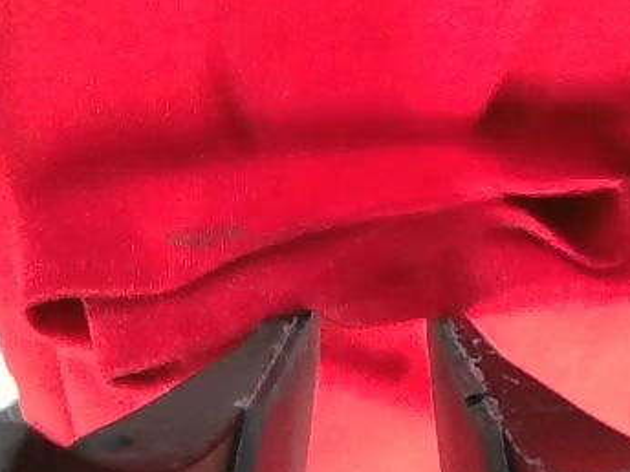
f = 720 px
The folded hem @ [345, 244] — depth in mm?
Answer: Estimated at 147 mm.
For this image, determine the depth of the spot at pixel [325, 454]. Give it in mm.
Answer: Estimated at 182 mm.
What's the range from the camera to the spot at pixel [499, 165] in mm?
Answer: About 142 mm from the camera.
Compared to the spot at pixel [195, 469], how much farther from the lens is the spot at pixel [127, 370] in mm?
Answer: Something like 86 mm.
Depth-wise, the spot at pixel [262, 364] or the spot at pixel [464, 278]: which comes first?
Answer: The spot at pixel [262, 364], I think.
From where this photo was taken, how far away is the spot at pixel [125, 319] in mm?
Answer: The spot at pixel [125, 319] sits about 143 mm away.
